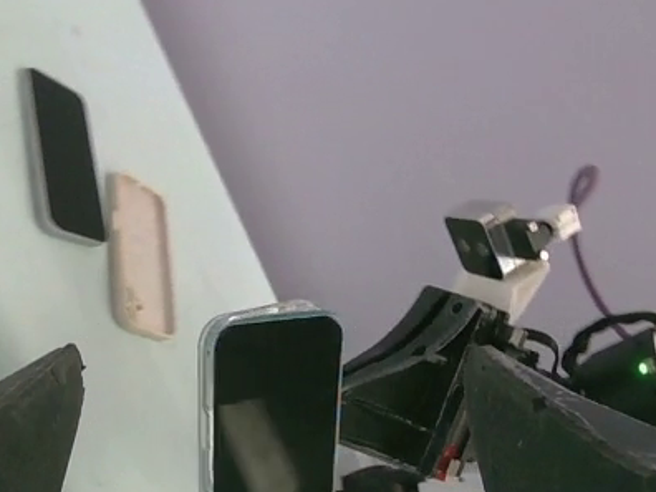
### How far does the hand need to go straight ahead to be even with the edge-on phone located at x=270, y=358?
4 inches.

